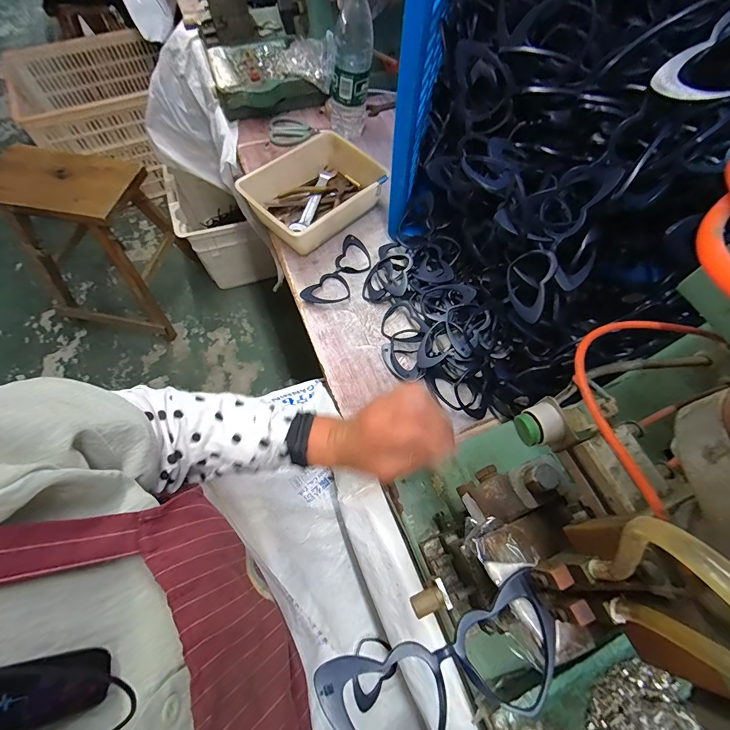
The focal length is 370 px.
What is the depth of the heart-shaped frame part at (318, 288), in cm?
55.1
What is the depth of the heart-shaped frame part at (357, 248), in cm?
59.1
